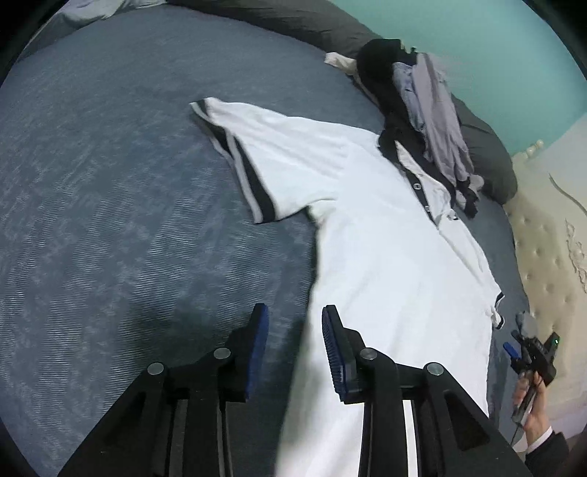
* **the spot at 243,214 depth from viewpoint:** 17.0 cm
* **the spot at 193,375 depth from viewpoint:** 6.6 cm
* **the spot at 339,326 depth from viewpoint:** 10.0 cm
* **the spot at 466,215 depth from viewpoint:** 51.6 cm
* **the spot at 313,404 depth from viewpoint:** 13.7 cm
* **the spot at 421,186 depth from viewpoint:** 34.3 cm
